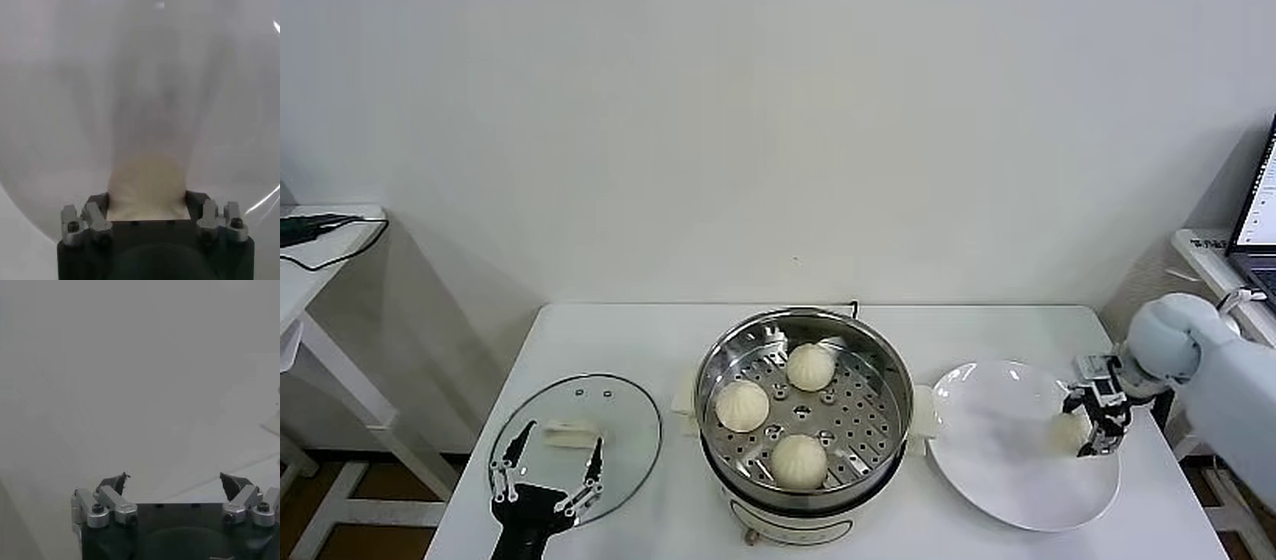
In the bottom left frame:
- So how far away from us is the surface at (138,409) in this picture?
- About 63.6 cm from the camera.
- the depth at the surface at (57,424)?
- Roughly 65.1 cm.
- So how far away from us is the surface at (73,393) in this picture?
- Its depth is about 63.5 cm.
